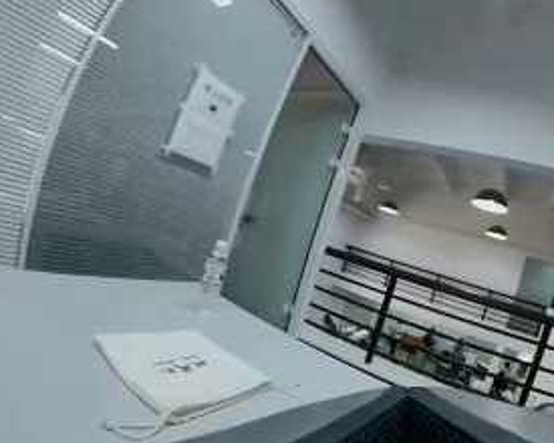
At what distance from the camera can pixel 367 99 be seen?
8.678ft

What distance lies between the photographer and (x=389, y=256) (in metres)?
5.732

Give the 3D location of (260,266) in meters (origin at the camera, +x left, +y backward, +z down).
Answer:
(0.137, -2.558, 0.365)

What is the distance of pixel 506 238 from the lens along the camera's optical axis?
179.29 inches

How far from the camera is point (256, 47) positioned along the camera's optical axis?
1.772 meters

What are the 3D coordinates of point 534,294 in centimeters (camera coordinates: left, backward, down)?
(-494.0, -434.8, 149.4)

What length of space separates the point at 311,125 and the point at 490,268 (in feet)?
15.026

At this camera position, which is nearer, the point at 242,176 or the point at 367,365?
the point at 242,176

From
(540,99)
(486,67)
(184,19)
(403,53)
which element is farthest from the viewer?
(403,53)

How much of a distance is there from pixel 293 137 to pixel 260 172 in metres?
0.399

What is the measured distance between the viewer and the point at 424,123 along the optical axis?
2312 millimetres

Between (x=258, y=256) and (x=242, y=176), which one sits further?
(x=258, y=256)

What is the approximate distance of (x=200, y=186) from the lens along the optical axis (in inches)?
70.64

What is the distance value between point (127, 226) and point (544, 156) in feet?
8.654

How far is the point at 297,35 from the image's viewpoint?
6.351 ft

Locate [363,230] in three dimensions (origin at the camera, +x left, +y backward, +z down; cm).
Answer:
(-170.7, -597.6, 17.7)

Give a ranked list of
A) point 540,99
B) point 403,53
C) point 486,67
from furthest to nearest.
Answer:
point 403,53
point 486,67
point 540,99

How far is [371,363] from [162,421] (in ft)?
7.649

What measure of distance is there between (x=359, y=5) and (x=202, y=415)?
9.317 feet

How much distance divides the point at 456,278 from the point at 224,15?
5514 mm

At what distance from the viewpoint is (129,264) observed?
1.599 metres

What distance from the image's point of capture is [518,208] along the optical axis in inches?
177.46

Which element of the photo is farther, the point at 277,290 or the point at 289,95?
the point at 277,290
